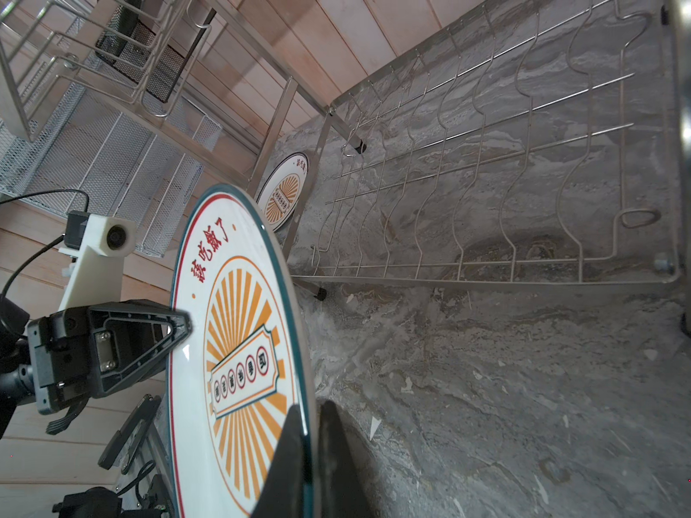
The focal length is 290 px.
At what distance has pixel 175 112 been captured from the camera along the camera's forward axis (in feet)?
2.04

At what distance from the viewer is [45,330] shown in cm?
18.2

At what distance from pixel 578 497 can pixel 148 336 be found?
308mm

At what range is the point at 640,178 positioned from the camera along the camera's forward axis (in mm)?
228

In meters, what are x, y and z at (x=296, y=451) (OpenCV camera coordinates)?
(-0.012, 0.043, 0.069)

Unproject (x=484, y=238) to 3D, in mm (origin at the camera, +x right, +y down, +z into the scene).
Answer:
(124, -17, 282)

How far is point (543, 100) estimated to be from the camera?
11.75 inches

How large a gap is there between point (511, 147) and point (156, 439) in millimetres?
746

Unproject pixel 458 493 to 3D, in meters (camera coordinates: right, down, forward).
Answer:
(0.079, 0.156, 0.221)

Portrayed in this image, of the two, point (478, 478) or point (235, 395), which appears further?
point (478, 478)

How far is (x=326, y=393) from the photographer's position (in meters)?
0.33

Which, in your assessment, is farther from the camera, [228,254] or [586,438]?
[586,438]

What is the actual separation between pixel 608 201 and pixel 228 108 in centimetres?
79.1

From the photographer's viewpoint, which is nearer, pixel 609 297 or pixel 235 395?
pixel 235 395

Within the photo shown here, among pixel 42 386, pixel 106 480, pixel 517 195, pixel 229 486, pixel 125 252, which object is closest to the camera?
pixel 229 486

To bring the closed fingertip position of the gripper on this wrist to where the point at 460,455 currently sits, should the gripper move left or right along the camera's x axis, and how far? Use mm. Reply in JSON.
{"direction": "right", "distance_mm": 97}

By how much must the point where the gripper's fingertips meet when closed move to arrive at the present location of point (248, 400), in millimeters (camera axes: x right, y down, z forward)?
(-35, 17, 45)

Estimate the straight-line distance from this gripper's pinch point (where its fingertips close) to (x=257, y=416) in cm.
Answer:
4.9

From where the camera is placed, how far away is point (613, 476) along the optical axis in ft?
0.60

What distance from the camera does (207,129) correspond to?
2.142 feet

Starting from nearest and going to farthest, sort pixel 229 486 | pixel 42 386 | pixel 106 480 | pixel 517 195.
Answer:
pixel 229 486 < pixel 42 386 < pixel 517 195 < pixel 106 480

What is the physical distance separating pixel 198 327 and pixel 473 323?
0.724 ft

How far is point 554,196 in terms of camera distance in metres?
0.26

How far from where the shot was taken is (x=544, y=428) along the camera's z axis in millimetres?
208

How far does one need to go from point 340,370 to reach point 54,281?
64.7 cm

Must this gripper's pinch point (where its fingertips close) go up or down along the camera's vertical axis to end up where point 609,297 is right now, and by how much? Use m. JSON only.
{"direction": "up", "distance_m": 0.026}

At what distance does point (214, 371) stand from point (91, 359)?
4.44 inches
